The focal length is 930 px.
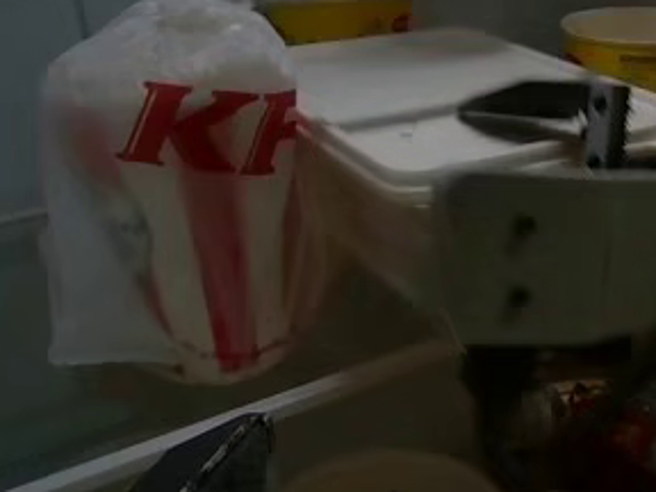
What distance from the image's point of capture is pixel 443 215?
215 mm

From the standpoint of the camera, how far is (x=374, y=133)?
383mm

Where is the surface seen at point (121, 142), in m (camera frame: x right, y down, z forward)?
(-0.074, -0.038, 0.365)

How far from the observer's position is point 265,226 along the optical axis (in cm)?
39.4

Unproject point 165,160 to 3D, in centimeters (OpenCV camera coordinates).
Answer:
(-6.0, -3.2, 36.8)

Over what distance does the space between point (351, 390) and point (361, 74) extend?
149 millimetres

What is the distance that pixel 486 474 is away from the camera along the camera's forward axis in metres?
0.61

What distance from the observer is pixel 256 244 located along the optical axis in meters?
0.39

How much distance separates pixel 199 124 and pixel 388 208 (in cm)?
7.8

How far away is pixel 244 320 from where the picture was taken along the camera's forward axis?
406 mm

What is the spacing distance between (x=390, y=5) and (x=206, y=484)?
1.607 feet

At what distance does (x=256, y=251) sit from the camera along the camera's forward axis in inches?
15.58

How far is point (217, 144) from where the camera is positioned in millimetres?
371

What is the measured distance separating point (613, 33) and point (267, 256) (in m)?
0.25

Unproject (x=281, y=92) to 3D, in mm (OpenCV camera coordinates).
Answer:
(-17, -60, 379)

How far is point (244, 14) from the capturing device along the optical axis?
0.38 metres
